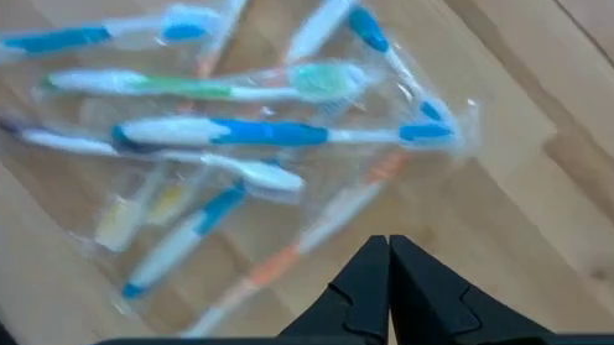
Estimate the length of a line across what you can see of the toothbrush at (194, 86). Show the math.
Actual size ≈ 18.4 cm
Edges: (53, 90), (374, 81)
Size in pixels = sqrt((374 - 53)^2 + (90 - 81)^2) = 321 px
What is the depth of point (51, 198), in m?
0.233
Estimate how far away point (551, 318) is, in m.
0.217
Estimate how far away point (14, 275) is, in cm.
23.6
